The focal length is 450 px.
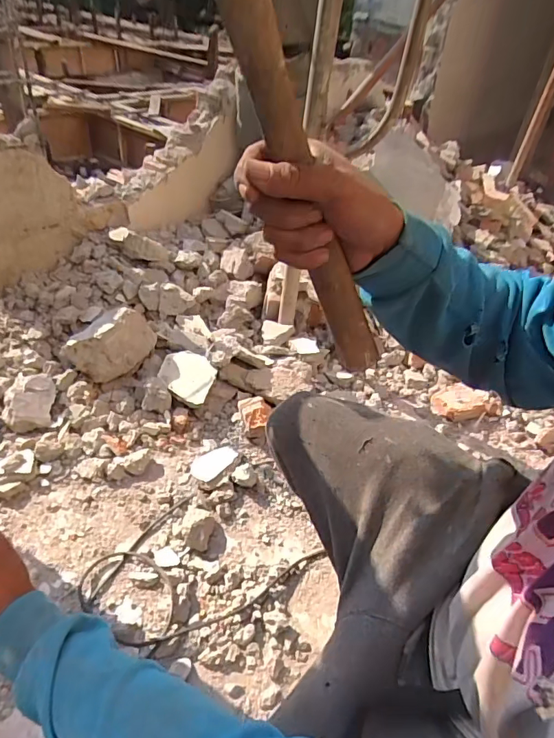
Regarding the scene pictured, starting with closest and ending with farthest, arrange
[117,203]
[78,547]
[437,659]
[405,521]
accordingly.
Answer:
1. [437,659]
2. [405,521]
3. [78,547]
4. [117,203]

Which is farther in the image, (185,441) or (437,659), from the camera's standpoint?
(185,441)

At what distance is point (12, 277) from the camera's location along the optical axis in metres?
1.193

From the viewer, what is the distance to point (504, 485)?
0.562 metres

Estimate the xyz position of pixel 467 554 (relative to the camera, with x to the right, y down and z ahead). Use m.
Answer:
(0.215, 0.209, 0.512)

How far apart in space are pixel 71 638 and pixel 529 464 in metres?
1.038

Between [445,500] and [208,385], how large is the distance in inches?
25.21

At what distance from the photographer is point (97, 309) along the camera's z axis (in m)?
1.175

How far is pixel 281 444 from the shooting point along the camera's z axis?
0.605 meters

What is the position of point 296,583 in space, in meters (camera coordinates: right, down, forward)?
(0.034, 0.374, 0.791)

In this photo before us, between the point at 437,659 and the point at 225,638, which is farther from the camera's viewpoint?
the point at 225,638

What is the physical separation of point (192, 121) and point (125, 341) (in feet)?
2.903

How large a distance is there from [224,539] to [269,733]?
0.535 metres

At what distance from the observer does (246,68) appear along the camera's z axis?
0.272 metres

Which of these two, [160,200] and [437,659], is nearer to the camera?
[437,659]

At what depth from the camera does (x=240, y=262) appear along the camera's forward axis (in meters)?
1.333

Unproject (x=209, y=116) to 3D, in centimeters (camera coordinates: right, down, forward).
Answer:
(-21.8, -82.3, 148.2)

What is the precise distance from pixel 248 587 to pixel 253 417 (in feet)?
1.152

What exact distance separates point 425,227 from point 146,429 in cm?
79.8

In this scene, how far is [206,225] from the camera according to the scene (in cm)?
147.7

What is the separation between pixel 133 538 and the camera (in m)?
0.831

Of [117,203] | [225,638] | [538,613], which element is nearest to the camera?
[538,613]

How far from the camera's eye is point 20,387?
978 mm
